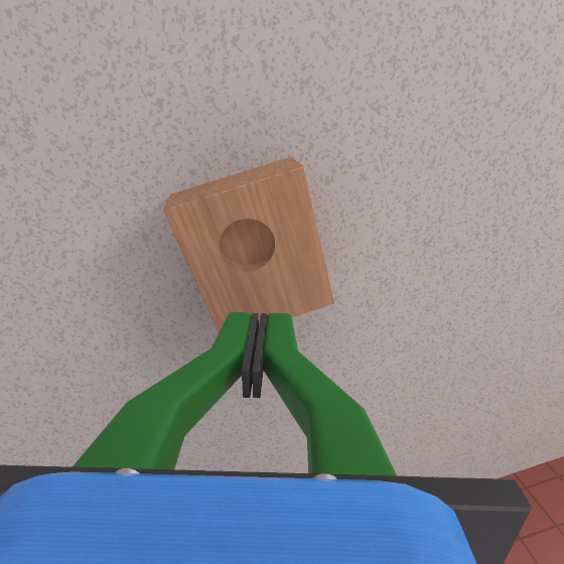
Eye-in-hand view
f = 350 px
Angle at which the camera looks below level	61 degrees
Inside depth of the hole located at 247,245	9 millimetres
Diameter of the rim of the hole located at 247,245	32 millimetres
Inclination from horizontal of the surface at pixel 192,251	0 degrees
